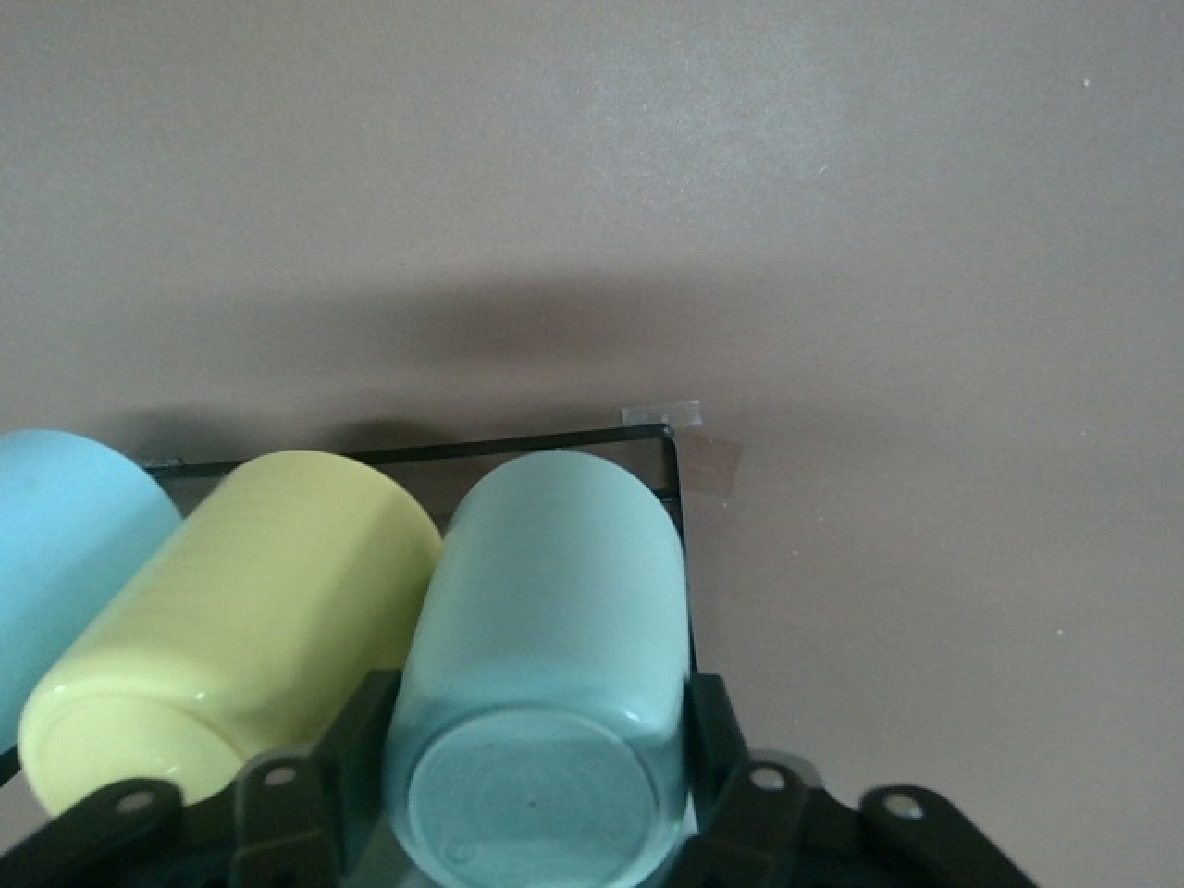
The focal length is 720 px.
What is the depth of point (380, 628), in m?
0.171
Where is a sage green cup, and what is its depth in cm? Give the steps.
Position in the image: (537, 631)
Edge pixels: (406, 668), (689, 668)
Size in pixels = 689 - 406 = 283 px
True size: about 5.8 cm
Distance = focal length * true size / size in pixels = 720 * 5.8 / 283 = 14.8 cm
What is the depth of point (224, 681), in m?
0.137
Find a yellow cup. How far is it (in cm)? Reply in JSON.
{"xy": [243, 631], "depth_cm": 14.5}
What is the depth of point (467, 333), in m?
0.272
